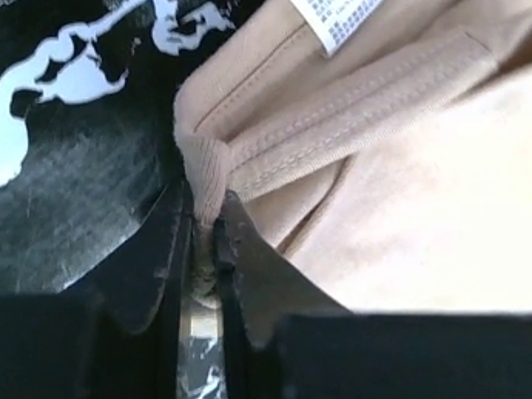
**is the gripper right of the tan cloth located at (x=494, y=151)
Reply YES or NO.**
NO.

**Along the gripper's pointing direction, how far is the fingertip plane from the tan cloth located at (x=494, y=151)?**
48 mm.

